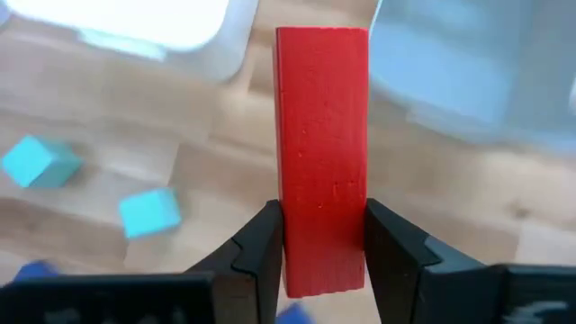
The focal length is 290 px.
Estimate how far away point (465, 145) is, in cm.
23.9
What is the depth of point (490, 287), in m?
0.040
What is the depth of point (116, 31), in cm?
16.8
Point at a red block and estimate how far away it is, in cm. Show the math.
Location: (320, 54)
Endpoints: (321, 28), (321, 293)
Span in the image = 293 - 28 = 265 px
Physical span ≈ 8.7 cm
Depth = focal length × physical span / span in the image = 290 × 8.7 / 265 = 9.5 cm
